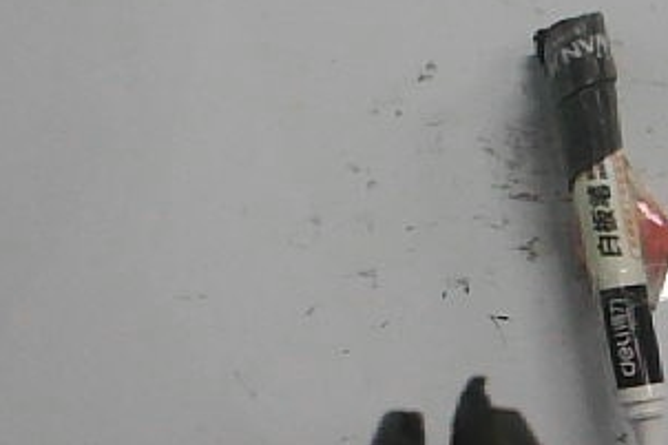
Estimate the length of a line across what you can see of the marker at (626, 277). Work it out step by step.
True span ~ 12.3 cm
Opposite edges: (567, 21), (665, 443)
Apparent span = sqrt((665 - 567)**2 + (443 - 21)**2) = 433 px
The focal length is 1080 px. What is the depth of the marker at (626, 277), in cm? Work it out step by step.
Depth = focal length * true span / apparent span = 1080 * 12.3 / 433 = 30.7 cm
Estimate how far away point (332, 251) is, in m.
0.336
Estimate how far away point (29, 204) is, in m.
0.348
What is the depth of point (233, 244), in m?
0.340
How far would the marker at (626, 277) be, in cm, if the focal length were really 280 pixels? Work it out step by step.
Depth = focal length * true span / apparent span = 280 * 12.3 / 433 = 8.0 cm
